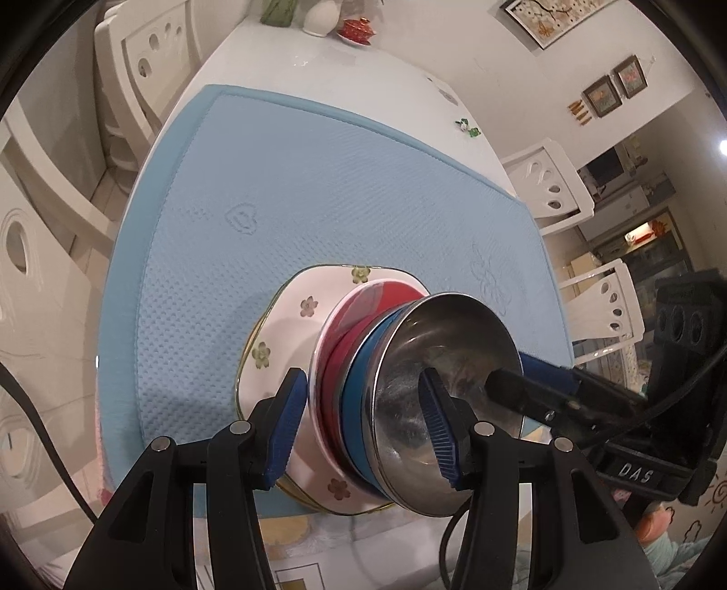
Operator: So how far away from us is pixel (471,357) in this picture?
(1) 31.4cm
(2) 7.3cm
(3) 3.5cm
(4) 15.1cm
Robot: 4
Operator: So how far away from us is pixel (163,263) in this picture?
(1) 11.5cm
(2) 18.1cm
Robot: 2
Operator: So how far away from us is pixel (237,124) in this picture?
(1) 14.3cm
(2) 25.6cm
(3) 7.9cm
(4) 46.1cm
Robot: 2
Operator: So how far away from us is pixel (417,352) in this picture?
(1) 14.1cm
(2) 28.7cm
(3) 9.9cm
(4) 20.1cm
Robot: 1
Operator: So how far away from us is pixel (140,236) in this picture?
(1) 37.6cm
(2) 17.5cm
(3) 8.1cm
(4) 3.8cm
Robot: 2
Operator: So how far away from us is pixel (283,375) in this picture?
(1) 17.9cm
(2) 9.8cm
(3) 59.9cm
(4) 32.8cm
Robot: 1
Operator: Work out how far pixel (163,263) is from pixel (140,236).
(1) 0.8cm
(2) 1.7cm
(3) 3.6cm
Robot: 3
